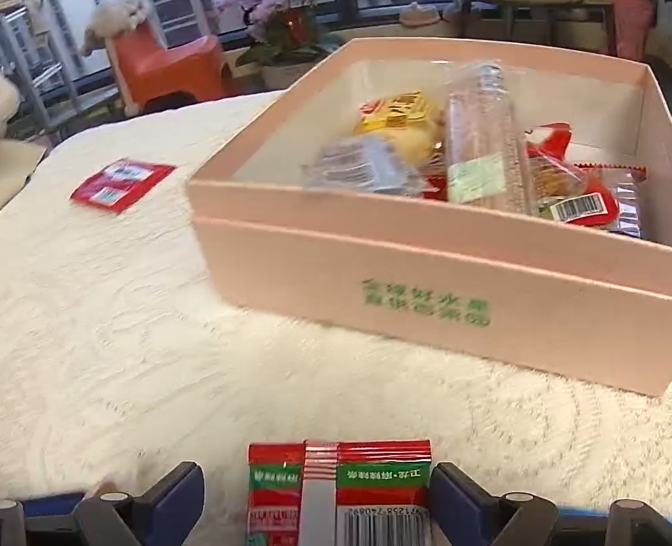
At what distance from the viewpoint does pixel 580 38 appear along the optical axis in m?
1.763

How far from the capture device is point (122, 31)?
1.500 meters

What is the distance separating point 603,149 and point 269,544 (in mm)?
294

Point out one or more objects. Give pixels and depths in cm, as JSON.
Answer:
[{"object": "red packet", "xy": [339, 529], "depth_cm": 13.7}]

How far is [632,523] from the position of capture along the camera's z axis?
0.238 feet

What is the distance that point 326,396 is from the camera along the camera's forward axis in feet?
0.616

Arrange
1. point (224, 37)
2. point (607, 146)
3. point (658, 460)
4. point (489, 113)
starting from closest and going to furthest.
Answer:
point (658, 460) → point (489, 113) → point (607, 146) → point (224, 37)

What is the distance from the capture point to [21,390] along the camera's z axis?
0.704 feet

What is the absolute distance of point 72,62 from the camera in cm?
204.4

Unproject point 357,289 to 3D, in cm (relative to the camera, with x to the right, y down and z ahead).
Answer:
(0.8, 0.6, 19.1)

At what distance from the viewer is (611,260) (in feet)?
0.450

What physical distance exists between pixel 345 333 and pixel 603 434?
111 millimetres

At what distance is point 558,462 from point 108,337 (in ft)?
0.686

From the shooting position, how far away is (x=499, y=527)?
0.093 m

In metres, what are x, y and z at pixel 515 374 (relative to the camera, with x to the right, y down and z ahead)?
(0.069, 0.037, 0.181)

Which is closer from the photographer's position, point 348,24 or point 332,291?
point 332,291

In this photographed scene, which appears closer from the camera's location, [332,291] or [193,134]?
[332,291]

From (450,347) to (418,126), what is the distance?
0.131m
